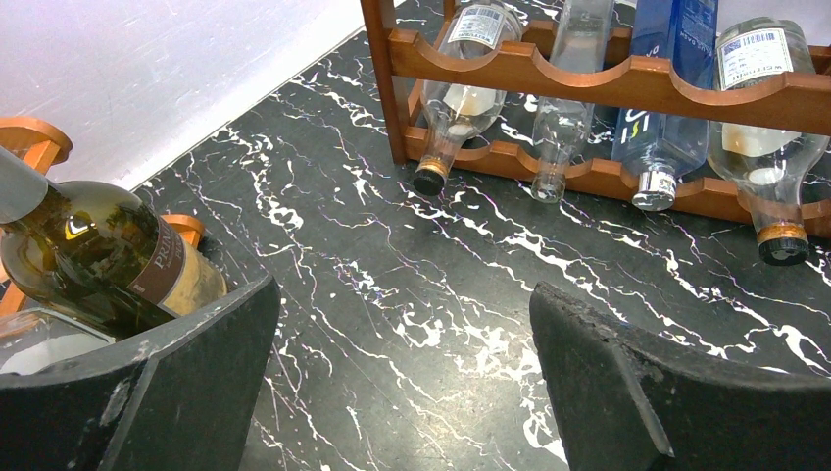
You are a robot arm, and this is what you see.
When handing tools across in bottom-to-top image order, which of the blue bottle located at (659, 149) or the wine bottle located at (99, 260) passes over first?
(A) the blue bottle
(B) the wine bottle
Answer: (B) the wine bottle
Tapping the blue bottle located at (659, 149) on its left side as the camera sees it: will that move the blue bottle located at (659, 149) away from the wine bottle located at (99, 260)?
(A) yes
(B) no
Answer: (A) yes
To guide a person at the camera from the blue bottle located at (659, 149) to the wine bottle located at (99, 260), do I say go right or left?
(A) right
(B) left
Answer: (B) left
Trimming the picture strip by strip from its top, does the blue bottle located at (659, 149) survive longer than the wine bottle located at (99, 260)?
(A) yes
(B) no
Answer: (B) no
